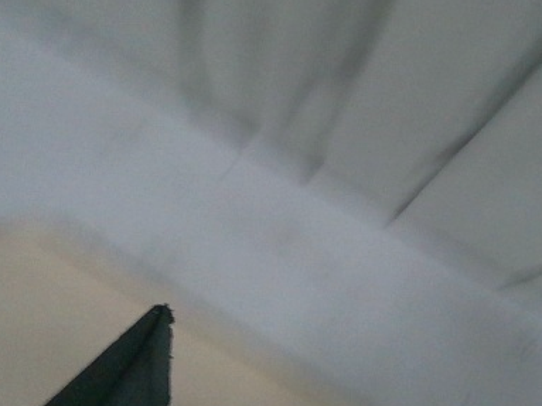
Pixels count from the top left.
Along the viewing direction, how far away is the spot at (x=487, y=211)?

Around 38.0 centimeters

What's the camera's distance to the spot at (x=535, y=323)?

Around 38.6 centimeters

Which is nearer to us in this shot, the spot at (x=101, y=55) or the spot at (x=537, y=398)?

The spot at (x=537, y=398)

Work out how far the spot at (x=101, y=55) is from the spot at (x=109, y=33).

Around 2.0 centimeters

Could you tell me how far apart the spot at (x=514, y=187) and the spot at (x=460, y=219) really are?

Around 7.3 centimeters

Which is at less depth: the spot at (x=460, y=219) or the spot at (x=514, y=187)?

The spot at (x=514, y=187)

